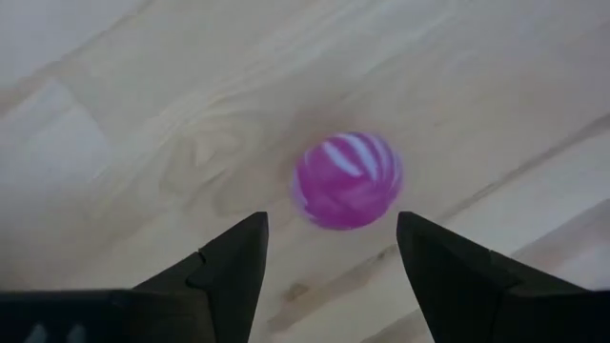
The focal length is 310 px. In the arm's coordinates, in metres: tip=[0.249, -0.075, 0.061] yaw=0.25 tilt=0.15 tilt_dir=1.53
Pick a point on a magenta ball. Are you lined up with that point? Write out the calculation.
Magenta ball: pixel (347, 179)
Going straight down, the gripper lands at: (328, 205)
Error right in the picture ≈ 0.008 m
Error up in the picture ≈ 0.012 m
Picture right, in the arm's axes = (cos(yaw), sin(yaw)) = (cos(0.25), sin(0.25)) = (0.969, 0.247)
Picture up, in the arm's axes = (-sin(yaw), cos(yaw)) = (-0.247, 0.969)
Move = error right × picture right + error up × picture up = 0.008 × (0.969, 0.247) + 0.012 × (-0.247, 0.969) = (0.005, 0.014) m
New position = tip + move = (0.249, -0.075) + (0.005, 0.014) = (0.254, -0.061) m
Length of the move = √(0.005² + 0.014²) = 0.015 m
Lined up (within 0.02 m)? 0.015 < 0.02, so yes
